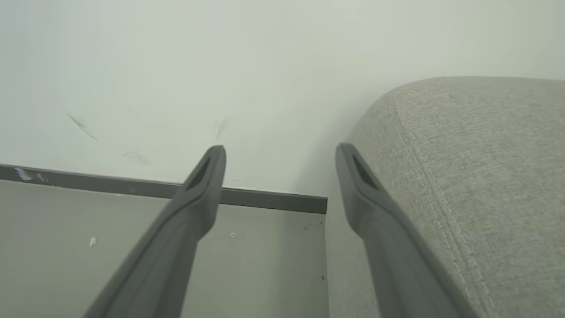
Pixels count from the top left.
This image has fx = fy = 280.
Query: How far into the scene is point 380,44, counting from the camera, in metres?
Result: 0.326 metres
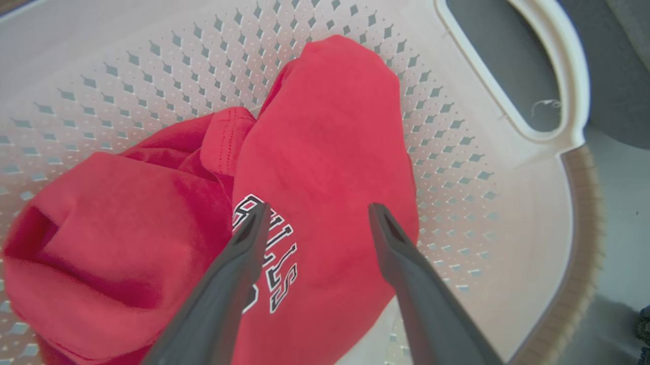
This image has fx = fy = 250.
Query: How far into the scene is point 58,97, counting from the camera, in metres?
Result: 0.120 metres
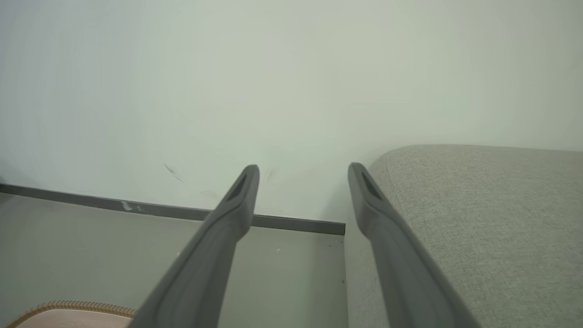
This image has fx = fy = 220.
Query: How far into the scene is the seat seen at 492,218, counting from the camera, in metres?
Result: 0.201 metres
